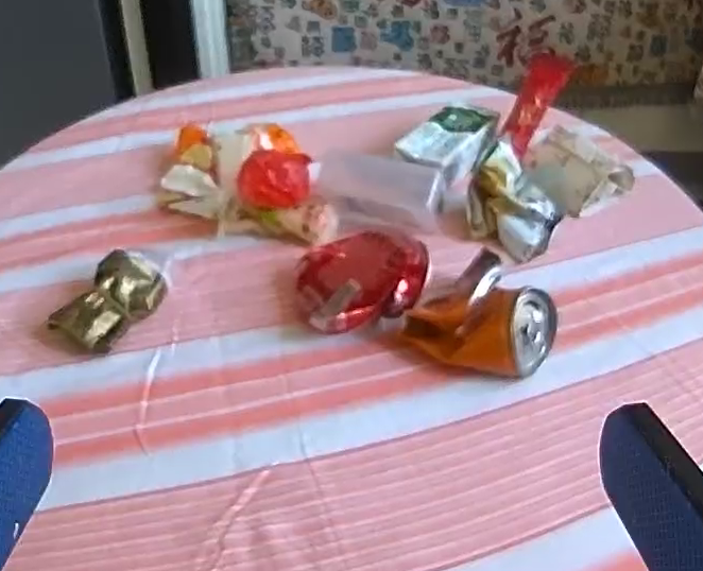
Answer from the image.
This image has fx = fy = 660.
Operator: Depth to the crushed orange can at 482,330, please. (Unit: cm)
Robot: ~37.6 centimetres
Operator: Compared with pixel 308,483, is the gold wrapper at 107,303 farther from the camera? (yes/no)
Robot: yes
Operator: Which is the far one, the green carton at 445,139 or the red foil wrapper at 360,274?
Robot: the green carton
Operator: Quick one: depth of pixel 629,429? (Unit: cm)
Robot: ~10.3 centimetres
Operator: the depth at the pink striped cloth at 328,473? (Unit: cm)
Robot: ~34.1 centimetres
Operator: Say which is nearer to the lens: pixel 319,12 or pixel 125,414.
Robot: pixel 125,414
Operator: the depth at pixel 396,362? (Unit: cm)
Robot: ~40.5 centimetres
